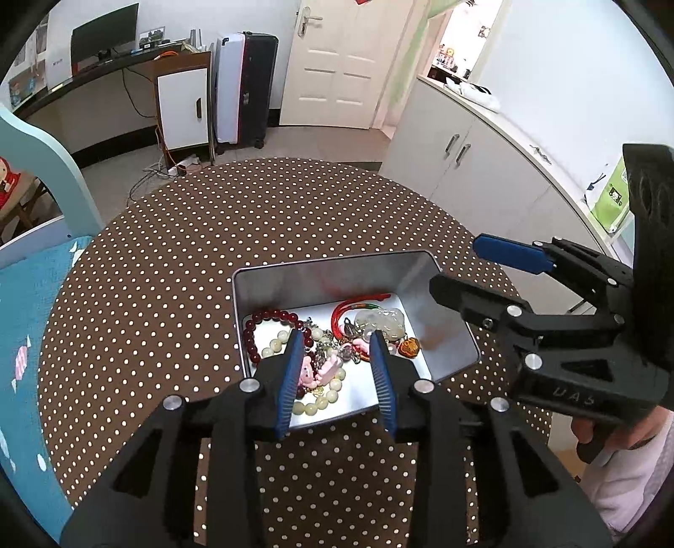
Which of pixel x=248, y=71 and the dotted bench located at x=252, y=227 is the camera farther from?
Answer:
Pixel x=248, y=71.
Which of the metal tin located at x=446, y=329 and the door located at x=337, y=63 is the camera farther from?
Answer:
The door.
Which of pixel x=404, y=224 and pixel x=216, y=293 is the camera farther from?
Answer:
Pixel x=404, y=224.
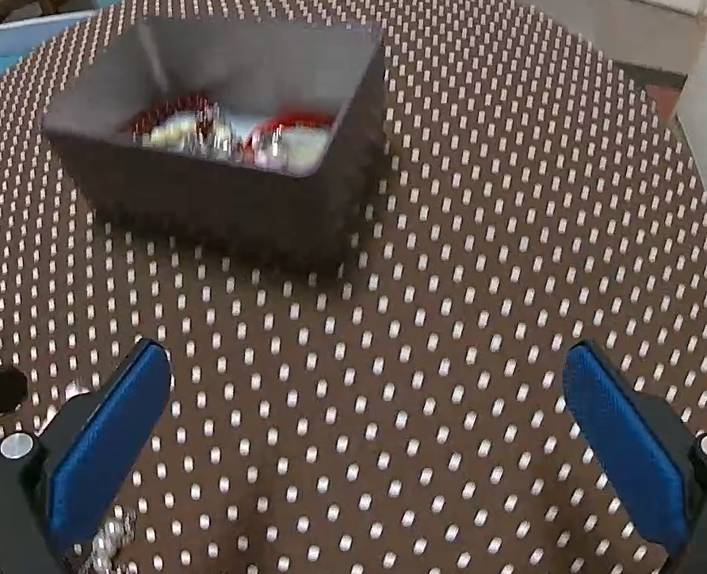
Which of pixel x=265, y=193 and pixel x=200, y=109 is the camera farther from?
Answer:
Pixel x=200, y=109.
Which of pixel x=211, y=564 and pixel x=283, y=368 is the camera farther from?
Answer:
Pixel x=283, y=368.
Which of pixel x=8, y=93 and pixel x=519, y=441 is the camera farther from?
Answer:
Pixel x=8, y=93.
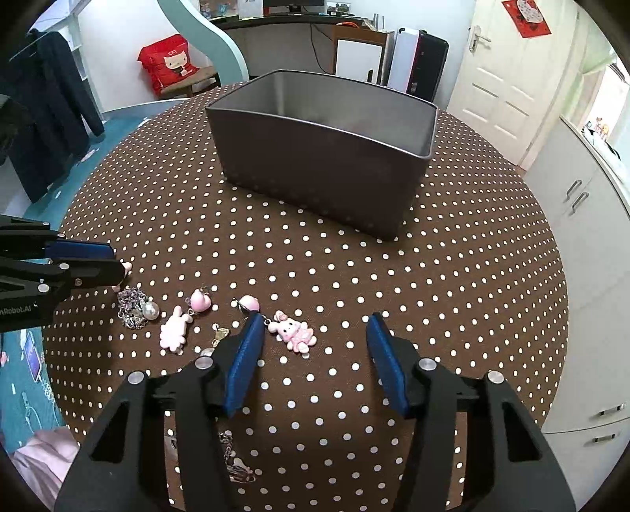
Which of the pink heart located at x=201, y=301 and pixel x=176, y=112 is the camera farther from?
Answer:
Pixel x=176, y=112.
Which of the grey box located at x=323, y=165 and pixel x=237, y=415 is the camera farther from?
Answer:
The grey box located at x=323, y=165.
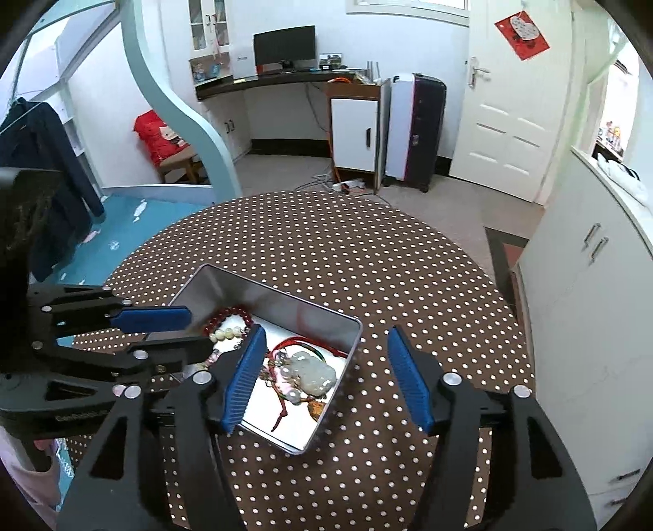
Which of the tin located at x=228, y=286 and pixel x=300, y=271 is the camera farther from?
Answer:
Pixel x=300, y=271.
Which of the bench located at x=367, y=261 and pixel x=195, y=179 is the camera farther from?
Answer:
Pixel x=195, y=179.
